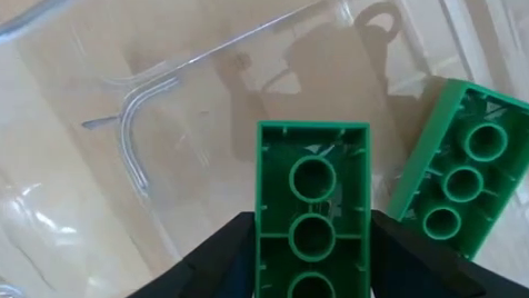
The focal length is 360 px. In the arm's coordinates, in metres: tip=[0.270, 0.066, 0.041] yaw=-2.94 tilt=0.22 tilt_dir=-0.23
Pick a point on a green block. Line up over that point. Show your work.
Green block: at (312, 191)
Where the gripper would land: (314, 226)
Gap right in the image ~ 0.000 m
Gap up in the image ~ 0.014 m
Image right, in the arm's axes = (cos(yaw), sin(yaw)) = (cos(-2.94), sin(-2.94)) = (-0.980, -0.200)
Image up, in the arm's axes = (-sin(yaw), cos(yaw)) = (0.200, -0.980)
Move = gap right * image right + gap up * image up = 0.000 * (-0.980, -0.200) + 0.014 * (0.200, -0.980) = (0.003, -0.014) m
Target = tip + move = (0.270, 0.066) + (0.003, -0.014) = (0.273, 0.052) m
Length of the move = sqrt(0.003**2 + (-0.014)**2) = 0.014 m
Lined up before moving (within 0.02 m)? 0.014 < 0.02, so yes
